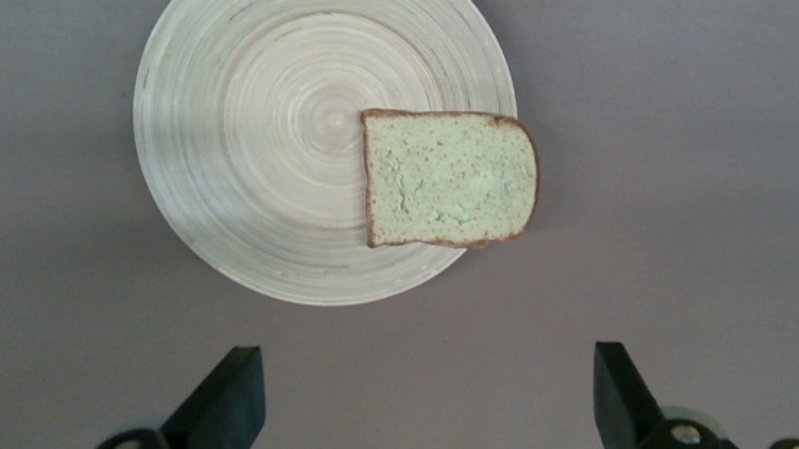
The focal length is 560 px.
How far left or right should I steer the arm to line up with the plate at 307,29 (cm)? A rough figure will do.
left 12 cm
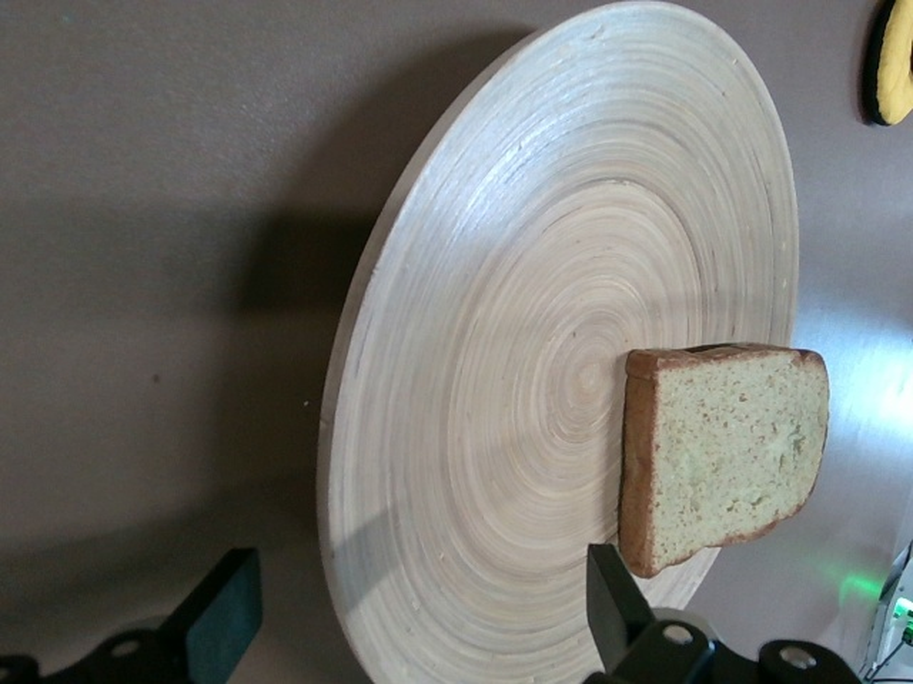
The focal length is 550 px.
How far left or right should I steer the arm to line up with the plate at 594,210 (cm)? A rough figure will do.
right 7 cm
